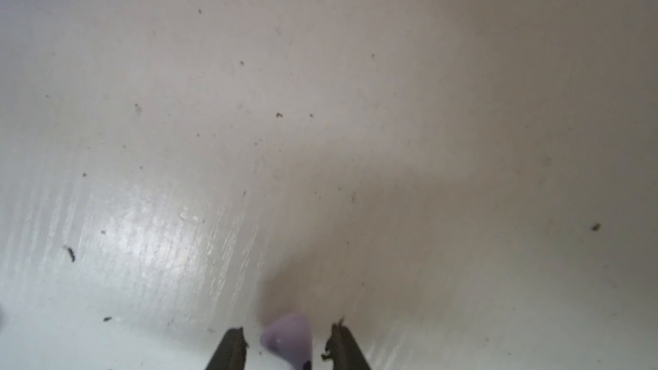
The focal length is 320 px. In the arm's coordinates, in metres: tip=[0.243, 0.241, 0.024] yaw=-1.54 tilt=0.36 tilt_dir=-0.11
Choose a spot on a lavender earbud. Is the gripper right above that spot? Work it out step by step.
Lavender earbud: pixel (292, 356)
Where the gripper would land: (282, 329)
Gap right in the picture ~ 0.003 m
Gap up in the picture ~ -0.007 m
Picture right, in the arm's axes = (cos(yaw), sin(yaw)) = (cos(-1.54), sin(-1.54)) = (0.031, -1.000)
Picture up, in the arm's axes = (-sin(yaw), cos(yaw)) = (1.000, 0.031)
Move = gap right * picture right + gap up * picture up = 0.003 * (0.031, -1.000) + (-0.007) * (1.000, 0.031) = (-0.007, -0.003) m
New position = tip + move = (0.243, 0.241) + (-0.007, -0.003) = (0.236, 0.238) m
Distance to move = sqrt((-0.007)**2 + (-0.003)**2) = 0.008 m
Lined up (within 0.02 m)? 0.008 < 0.02, so yes
